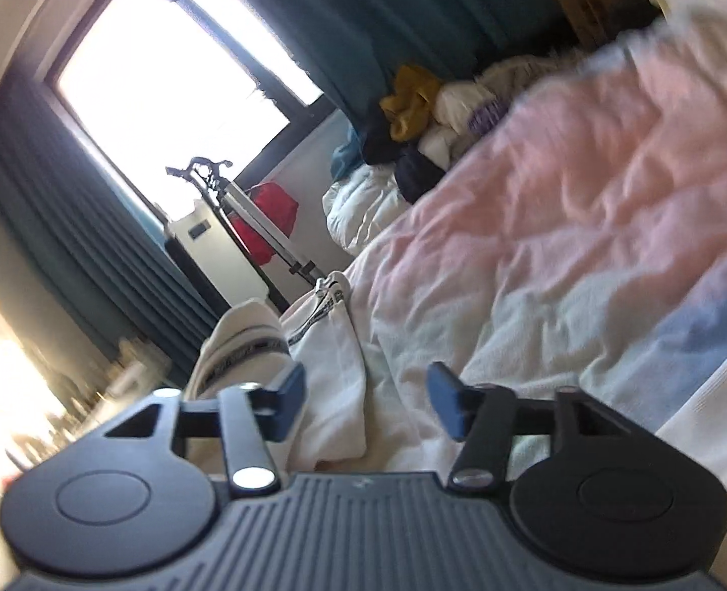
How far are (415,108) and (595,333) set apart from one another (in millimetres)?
996

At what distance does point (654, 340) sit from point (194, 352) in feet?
6.705

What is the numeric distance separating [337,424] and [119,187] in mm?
1854

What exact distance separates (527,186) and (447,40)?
4.400 ft

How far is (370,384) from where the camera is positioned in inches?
11.68

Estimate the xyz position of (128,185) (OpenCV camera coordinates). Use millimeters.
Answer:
(-1212, -557, 1636)

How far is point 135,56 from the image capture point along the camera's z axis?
54.42 inches

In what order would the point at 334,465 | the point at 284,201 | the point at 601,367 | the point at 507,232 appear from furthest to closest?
the point at 284,201, the point at 507,232, the point at 334,465, the point at 601,367

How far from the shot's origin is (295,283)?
145.9 cm

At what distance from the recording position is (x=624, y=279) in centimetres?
18.5

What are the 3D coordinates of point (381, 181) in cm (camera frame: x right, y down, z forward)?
(5.3, -34.1, 111.2)

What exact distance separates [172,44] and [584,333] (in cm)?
202.0

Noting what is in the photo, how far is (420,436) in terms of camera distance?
0.222 meters

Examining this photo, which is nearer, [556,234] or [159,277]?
[556,234]

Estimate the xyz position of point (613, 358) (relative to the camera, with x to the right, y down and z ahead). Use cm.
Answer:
(13.1, 3.4, 16.7)

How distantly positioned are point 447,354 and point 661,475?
0.216 meters

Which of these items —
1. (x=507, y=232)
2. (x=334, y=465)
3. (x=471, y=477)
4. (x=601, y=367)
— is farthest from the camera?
(x=507, y=232)

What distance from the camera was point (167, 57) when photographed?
1.415 meters

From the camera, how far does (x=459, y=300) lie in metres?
0.291

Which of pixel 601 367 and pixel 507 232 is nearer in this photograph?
pixel 601 367

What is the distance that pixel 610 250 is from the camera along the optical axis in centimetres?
21.1

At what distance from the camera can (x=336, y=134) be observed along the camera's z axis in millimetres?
1488

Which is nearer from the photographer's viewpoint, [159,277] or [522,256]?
[522,256]
